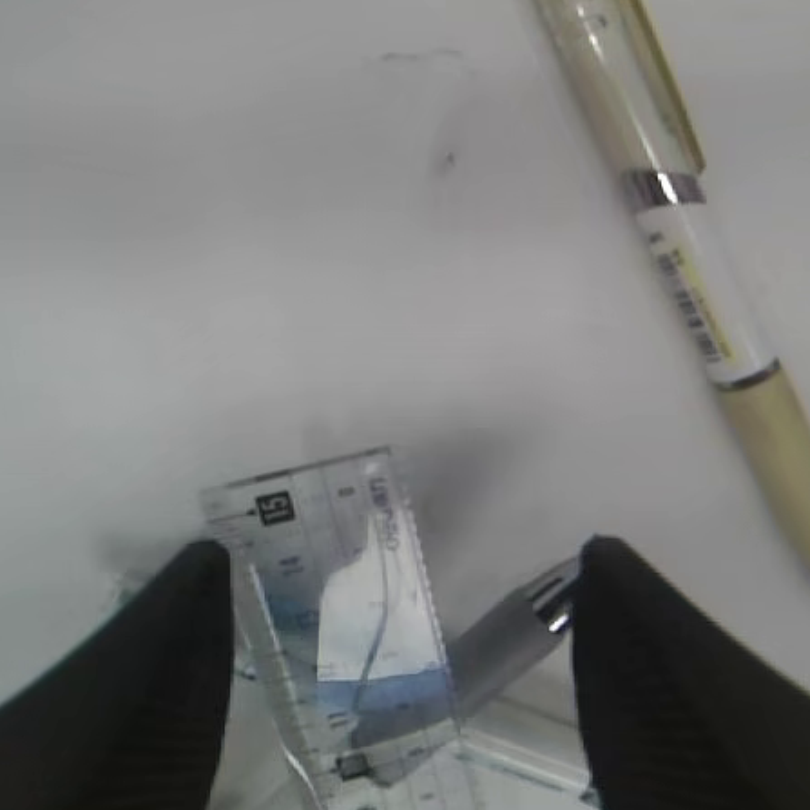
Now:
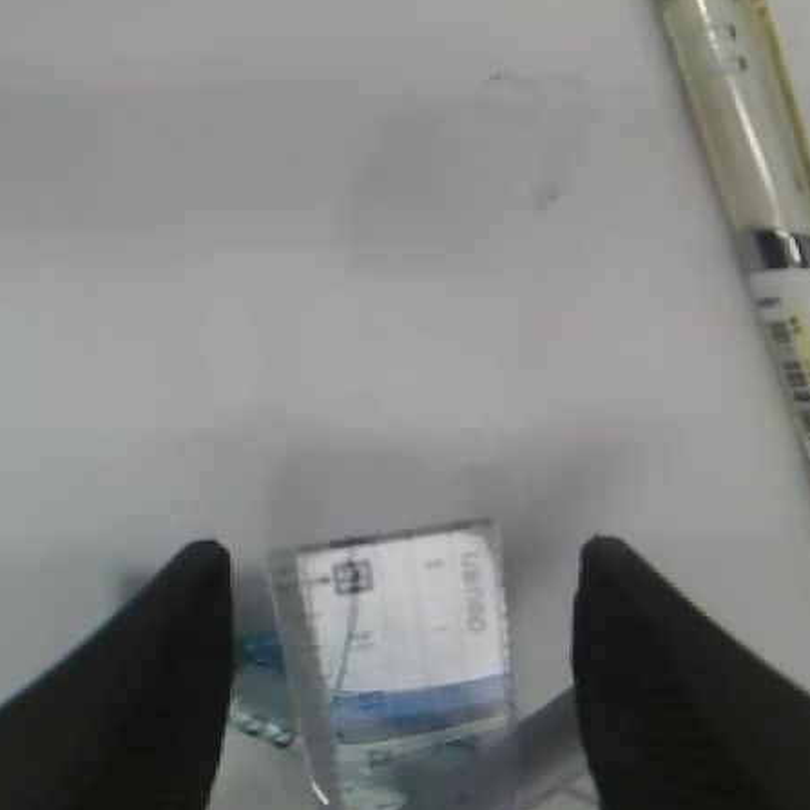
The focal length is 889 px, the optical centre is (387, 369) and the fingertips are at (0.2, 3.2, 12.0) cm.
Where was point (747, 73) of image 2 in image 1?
[608, 29]
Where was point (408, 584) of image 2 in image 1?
[325, 511]
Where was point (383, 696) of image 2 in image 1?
[316, 615]
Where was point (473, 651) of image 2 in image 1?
[391, 567]
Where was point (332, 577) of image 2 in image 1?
[257, 509]
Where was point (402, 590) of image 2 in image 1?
[320, 516]
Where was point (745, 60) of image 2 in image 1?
[605, 18]
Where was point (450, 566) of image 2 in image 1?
[360, 492]
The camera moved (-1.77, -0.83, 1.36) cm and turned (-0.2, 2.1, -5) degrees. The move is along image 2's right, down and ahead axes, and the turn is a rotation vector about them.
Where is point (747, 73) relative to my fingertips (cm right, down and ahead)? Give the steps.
Match in image 1: (608, 29)
Lens distortion: small
With the camera's turn undone = (608, 29) rotated by (0.2, -2.1, 5) degrees = (603, 48)
Parallax in x = 603 − 747 = -144 px
Pixels from centre = 603 − 387 = 216 px
Depth = (focal length × move right − pixels from centre × move ahead) ÷ parallax = (889 × (-1.77) − 216 × 1.36) ÷ (-144) = (-1573.53 − 293.76) ÷ (-144) = -1867.29 ÷ (-144) = 13.0 cm
Right of the camera = (x − centre x) × depth ÷ focal length = (747 − 387) × 13.0 ÷ 889 = 5.3 cm
Down from the camera = (y − centre y) × depth ÷ focal length = (73 − 369) × 13.0 ÷ 889 = -4.3 cm
Offset = (right, down, depth) − fingertips = (5.3, -4.3, 13.0) − (0.2, 3.2, 12.0) = (5.1, -7.5, 1.0) cm
Between the fingers? no
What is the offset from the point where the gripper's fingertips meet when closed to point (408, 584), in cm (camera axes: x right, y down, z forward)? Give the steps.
Match in image 1: (325, 511)
Lens distortion: small
With the camera's turn undone = (325, 511) rotated by (0.2, -2.1, 5) degrees = (280, 501)
Parallax in x = 280 − 408 = -128 px
Pixels from centre = 280 − 387 = -107 px
Depth = (focal length × move right − pixels from centre × move ahead) ÷ parallax = (889 × (-1.77) − (-107) × 1.36) ÷ (-128) = (-1573.53 − (-145.52)) ÷ (-128) = -1428.01 ÷ (-128) = 11.2 cm
Right of the camera = (x − centre x) × depth ÷ focal length = (408 − 387) × 11.2 ÷ 889 = 0.3 cm
Down from the camera = (y − centre y) × depth ÷ focal length = (584 − 369) × 11.2 ÷ 889 = 2.7 cm
Offset = (right, down, depth) − fingertips = (0.3, 2.7, 11.2) − (0.2, 3.2, 12.0) = (0.1, -0.5, -0.8) cm
Between the fingers? yes
